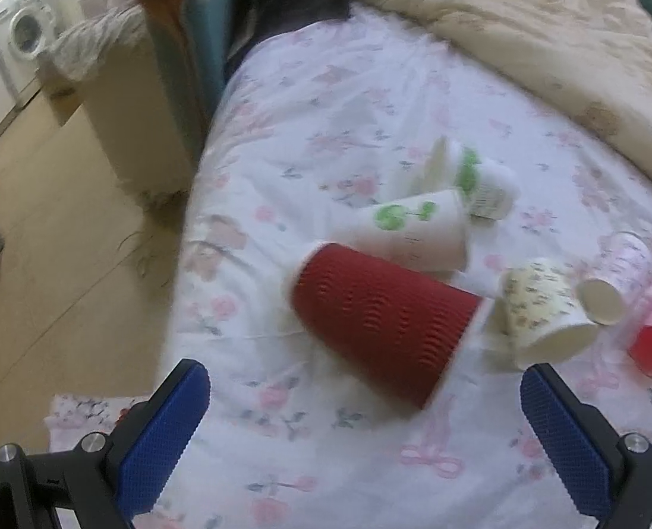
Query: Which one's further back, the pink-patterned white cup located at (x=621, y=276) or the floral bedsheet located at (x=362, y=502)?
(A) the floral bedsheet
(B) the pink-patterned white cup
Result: B
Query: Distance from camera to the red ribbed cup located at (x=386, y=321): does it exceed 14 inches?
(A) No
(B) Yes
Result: A
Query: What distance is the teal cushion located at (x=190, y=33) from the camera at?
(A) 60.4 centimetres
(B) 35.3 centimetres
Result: B
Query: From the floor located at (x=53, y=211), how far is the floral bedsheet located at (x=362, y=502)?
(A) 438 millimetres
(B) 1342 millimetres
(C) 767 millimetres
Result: B
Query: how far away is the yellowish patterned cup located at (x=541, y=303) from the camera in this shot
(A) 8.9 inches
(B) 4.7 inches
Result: A
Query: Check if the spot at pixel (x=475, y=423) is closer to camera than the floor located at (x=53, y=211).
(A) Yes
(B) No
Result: A
